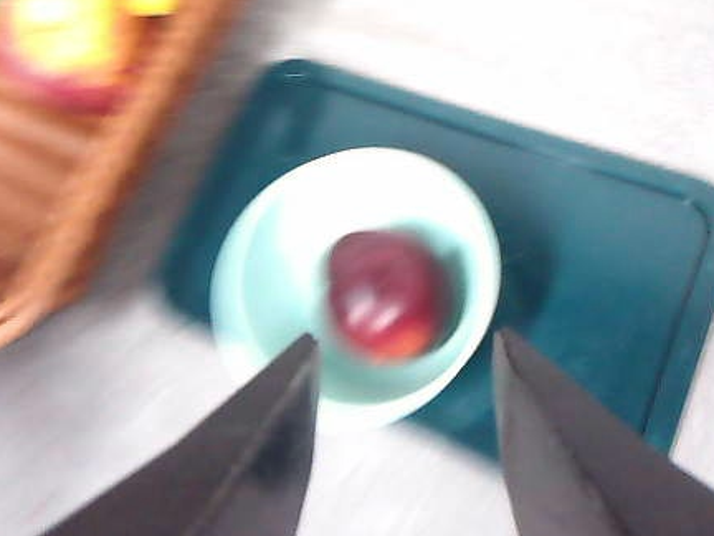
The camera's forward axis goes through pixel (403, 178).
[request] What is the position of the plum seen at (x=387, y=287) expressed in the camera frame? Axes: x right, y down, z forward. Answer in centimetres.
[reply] (-0.7, 4.6, 31.1)
